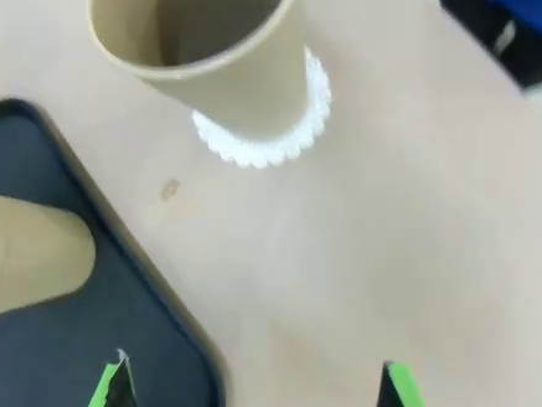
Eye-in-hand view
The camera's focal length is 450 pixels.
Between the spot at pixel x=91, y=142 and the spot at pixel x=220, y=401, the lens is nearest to the spot at pixel x=220, y=401.
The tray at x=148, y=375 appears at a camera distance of 29.5 cm.
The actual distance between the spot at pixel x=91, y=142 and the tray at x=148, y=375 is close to 18.0 cm.
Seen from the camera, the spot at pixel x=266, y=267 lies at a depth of 29.4 cm.
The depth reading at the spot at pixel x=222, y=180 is 30.5 cm.
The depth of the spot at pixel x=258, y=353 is 29.0 cm.
